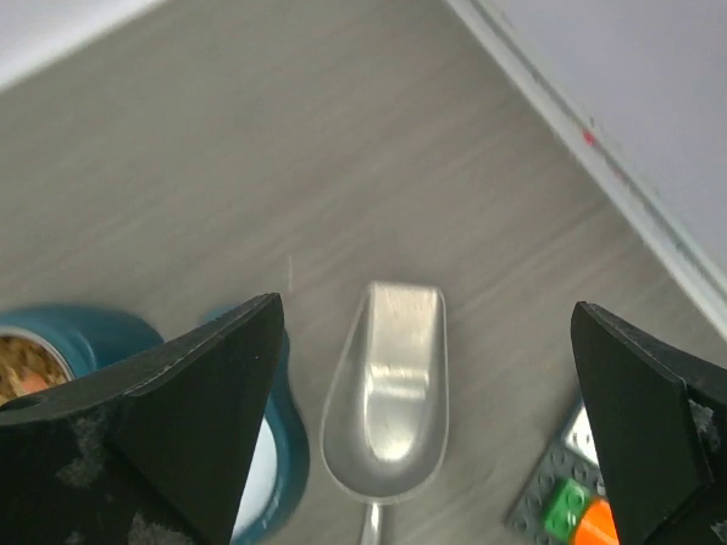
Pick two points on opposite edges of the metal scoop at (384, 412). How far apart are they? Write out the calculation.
True size ≈ 15.2 cm
Endpoints: (384, 283), (384, 505)
Apparent size = 505 − 283 = 222 px
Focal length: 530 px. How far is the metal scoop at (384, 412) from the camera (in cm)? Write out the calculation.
Distance = focal length × true size / apparent size = 530 × 15.2 / 222 = 36.3 cm
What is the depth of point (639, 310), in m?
0.380
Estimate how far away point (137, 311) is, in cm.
41.0
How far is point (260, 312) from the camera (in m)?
0.138
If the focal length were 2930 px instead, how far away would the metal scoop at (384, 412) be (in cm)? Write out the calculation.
Distance = focal length × true size / apparent size = 2930 × 15.2 / 222 = 200.6 cm
